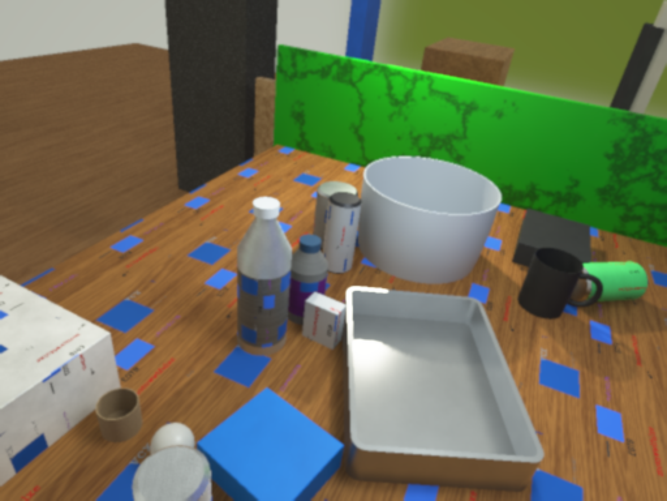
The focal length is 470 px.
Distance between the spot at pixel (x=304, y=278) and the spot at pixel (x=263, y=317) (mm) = 84 millimetres
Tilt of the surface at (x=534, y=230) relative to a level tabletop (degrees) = 0°
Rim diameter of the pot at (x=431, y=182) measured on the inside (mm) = 238 millimetres
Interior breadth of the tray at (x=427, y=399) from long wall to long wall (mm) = 188 millimetres
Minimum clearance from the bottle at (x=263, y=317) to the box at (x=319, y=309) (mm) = 24 millimetres
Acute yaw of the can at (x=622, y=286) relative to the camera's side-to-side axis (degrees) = 12°
